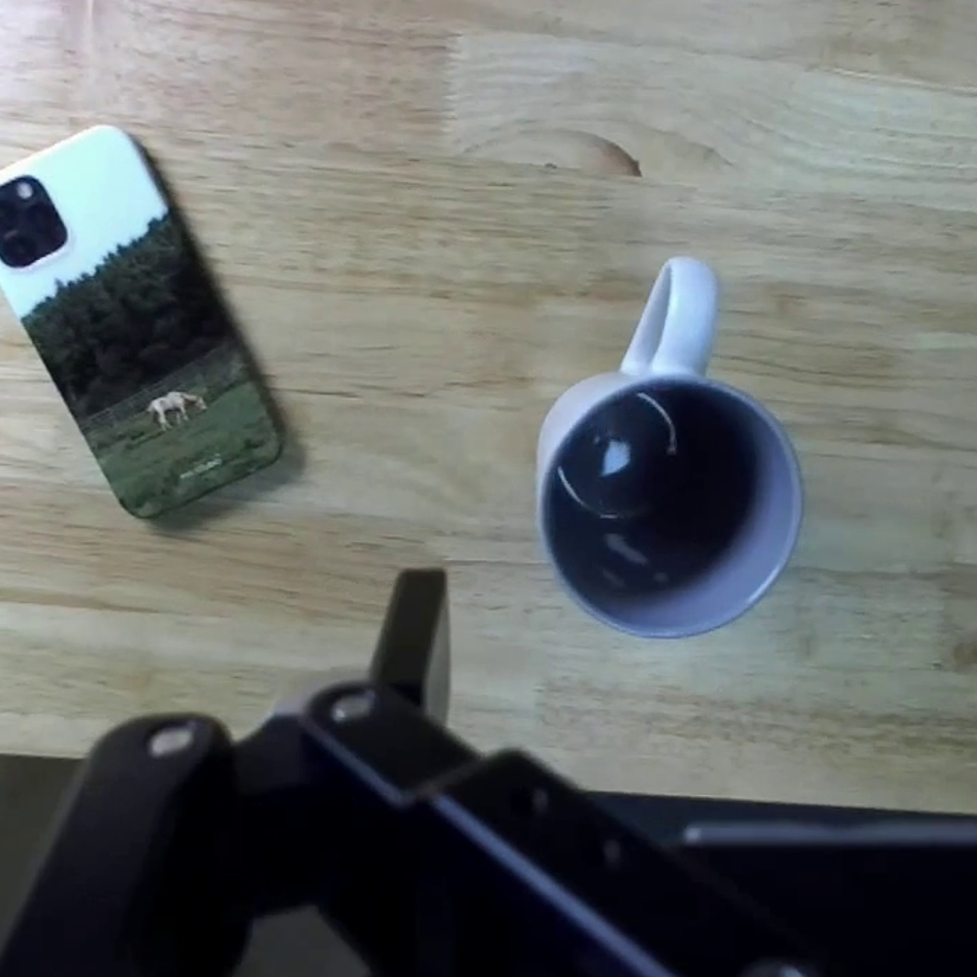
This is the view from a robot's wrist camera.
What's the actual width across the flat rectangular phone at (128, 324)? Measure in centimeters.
7.8 centimeters or so.

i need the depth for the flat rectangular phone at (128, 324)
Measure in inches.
About 16.3 inches.

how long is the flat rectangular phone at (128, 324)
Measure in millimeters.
It measures roughly 150 millimeters.

